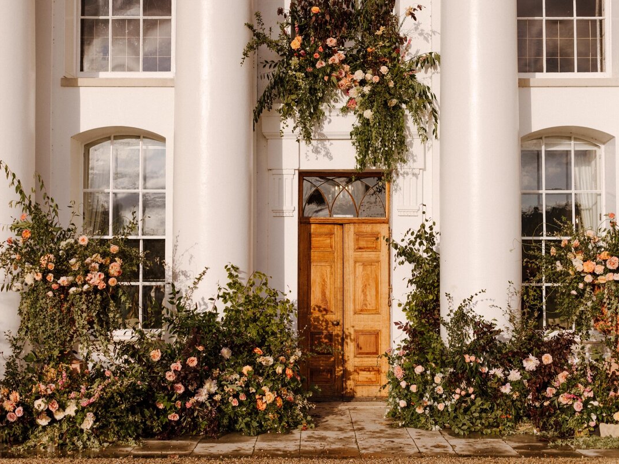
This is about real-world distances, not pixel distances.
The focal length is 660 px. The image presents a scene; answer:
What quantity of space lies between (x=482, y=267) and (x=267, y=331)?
7.86ft

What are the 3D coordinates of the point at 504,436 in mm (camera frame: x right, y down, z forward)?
(1906, 2000, 6441)

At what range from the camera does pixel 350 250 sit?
840 centimetres

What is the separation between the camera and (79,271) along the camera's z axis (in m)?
6.46

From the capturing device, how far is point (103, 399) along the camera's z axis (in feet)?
20.3

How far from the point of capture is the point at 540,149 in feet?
27.3

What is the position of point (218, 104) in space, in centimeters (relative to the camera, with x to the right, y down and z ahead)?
(-100, -140, 729)

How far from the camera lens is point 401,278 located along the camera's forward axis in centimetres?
803

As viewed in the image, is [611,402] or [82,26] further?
[82,26]

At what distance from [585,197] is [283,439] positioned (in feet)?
16.0

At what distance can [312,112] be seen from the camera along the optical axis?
799cm

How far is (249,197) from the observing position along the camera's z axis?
24.3ft

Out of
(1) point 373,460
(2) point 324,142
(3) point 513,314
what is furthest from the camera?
(2) point 324,142

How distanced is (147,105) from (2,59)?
1645mm

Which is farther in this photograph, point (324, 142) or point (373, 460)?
point (324, 142)

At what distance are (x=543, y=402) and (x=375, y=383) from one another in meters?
2.34

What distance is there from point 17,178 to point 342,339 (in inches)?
167

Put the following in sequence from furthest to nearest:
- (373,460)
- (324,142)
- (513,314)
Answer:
(324,142), (513,314), (373,460)

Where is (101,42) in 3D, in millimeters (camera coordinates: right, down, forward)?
(-2651, -2418, 8520)

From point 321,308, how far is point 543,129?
3.52 metres

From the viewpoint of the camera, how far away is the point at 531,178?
8.32 m

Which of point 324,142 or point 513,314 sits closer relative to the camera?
point 513,314

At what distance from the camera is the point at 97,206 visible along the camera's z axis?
8450mm
